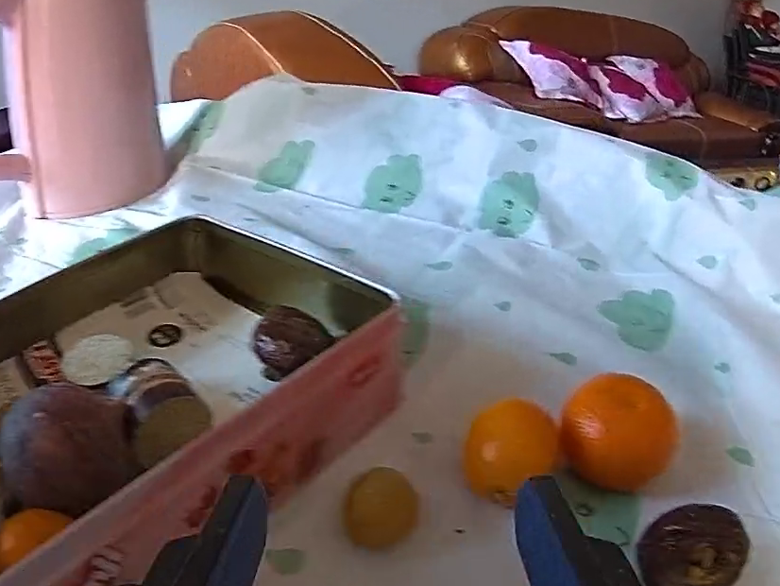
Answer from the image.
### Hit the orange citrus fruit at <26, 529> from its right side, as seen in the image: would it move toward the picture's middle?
no

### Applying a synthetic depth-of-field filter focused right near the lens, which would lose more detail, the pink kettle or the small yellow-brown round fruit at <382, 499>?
the pink kettle

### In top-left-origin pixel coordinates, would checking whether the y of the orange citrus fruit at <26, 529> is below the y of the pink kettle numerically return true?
no

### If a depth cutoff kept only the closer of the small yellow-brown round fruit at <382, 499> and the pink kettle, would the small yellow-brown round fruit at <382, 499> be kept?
yes

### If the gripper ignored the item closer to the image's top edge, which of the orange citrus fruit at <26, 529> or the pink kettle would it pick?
the orange citrus fruit

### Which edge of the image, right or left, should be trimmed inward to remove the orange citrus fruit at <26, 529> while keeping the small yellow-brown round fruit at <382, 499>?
left

